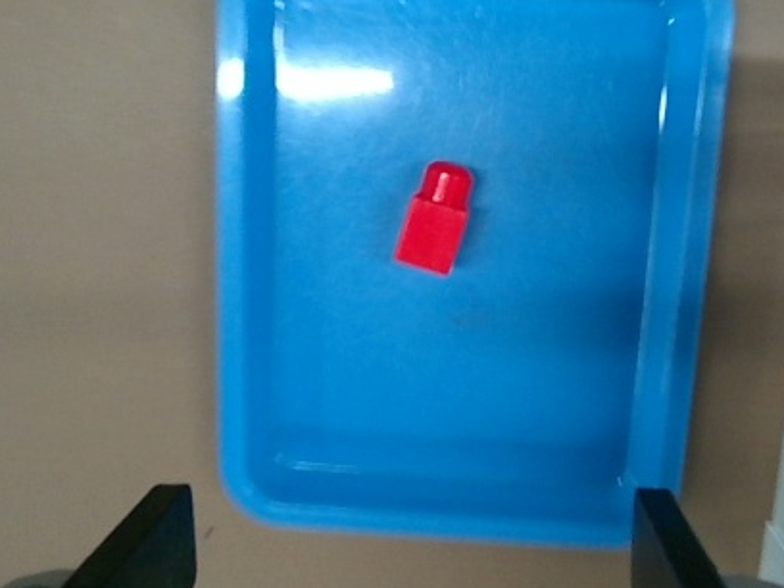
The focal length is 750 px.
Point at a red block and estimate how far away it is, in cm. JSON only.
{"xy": [435, 227], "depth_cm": 39.3}
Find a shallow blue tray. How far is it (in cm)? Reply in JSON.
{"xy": [498, 400], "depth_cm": 44.1}
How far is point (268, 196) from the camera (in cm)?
41.7
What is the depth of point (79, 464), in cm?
45.4
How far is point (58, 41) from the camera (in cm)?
40.8
